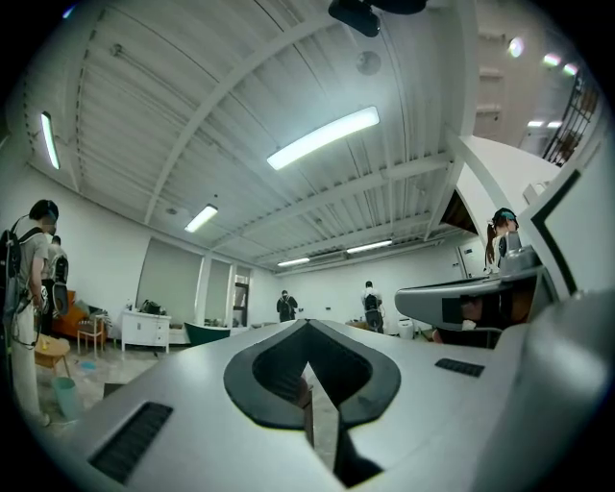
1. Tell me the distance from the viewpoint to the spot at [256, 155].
~162.0 centimeters
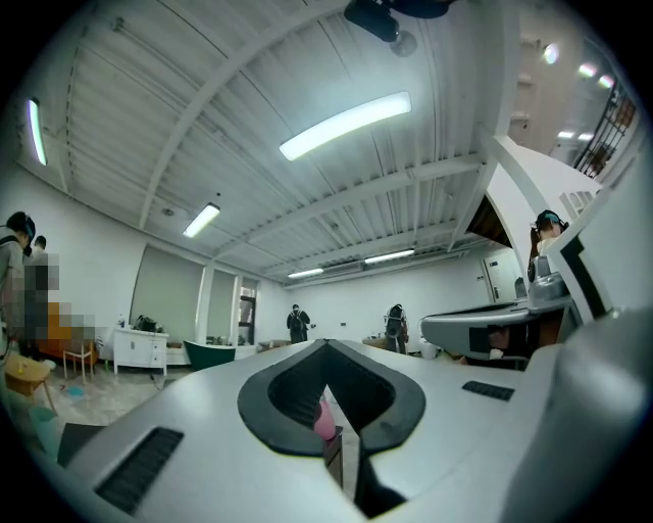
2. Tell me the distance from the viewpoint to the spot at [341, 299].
~508.8 centimeters
